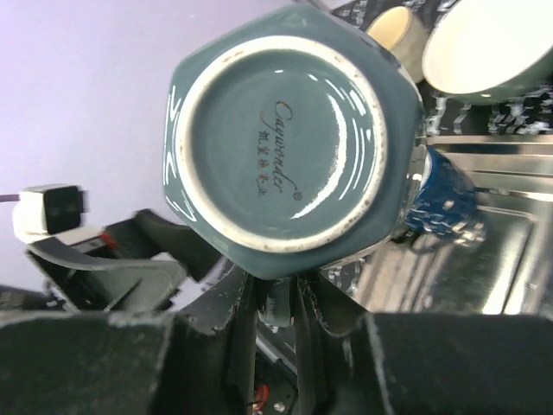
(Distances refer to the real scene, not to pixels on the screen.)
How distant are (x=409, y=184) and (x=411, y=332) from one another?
49mm

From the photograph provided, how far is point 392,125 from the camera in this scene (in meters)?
0.069

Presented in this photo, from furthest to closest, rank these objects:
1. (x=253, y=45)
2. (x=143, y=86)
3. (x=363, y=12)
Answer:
1. (x=363, y=12)
2. (x=143, y=86)
3. (x=253, y=45)

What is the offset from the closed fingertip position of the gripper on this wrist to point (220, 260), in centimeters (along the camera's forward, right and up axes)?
(19.0, -5.7, -3.0)

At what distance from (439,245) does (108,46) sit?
25.78 inches

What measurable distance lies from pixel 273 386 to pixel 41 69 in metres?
0.657

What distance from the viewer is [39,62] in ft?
1.885

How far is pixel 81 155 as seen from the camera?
0.634 metres

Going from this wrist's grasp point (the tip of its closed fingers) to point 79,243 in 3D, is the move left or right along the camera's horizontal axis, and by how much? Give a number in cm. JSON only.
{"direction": "left", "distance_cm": 17.0}

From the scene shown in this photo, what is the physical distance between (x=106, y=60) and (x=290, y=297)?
2.252 ft

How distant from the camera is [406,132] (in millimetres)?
70

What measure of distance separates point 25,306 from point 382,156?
1.109ft

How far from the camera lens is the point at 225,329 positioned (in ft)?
0.204

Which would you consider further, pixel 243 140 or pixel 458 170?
pixel 458 170

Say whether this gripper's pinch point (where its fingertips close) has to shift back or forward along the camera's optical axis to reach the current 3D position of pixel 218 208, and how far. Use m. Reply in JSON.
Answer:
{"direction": "back", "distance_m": 0.073}

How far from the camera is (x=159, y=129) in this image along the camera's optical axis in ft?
2.285

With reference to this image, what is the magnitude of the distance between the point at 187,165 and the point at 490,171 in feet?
1.366

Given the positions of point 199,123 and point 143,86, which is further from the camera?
point 143,86

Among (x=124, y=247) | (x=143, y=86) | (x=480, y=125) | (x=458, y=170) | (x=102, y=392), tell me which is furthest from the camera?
(x=143, y=86)

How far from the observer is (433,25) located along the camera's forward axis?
541 mm

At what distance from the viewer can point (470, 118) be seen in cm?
43.7

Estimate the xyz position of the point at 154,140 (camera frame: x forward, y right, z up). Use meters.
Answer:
(0.696, -0.259, 0.146)

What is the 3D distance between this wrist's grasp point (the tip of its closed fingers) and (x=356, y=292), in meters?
0.361

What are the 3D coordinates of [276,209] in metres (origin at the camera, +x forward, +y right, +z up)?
(0.075, -0.001, 0.000)

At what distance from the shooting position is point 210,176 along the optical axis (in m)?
0.076

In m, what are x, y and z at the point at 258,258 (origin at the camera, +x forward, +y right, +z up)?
(0.078, -0.005, -0.011)
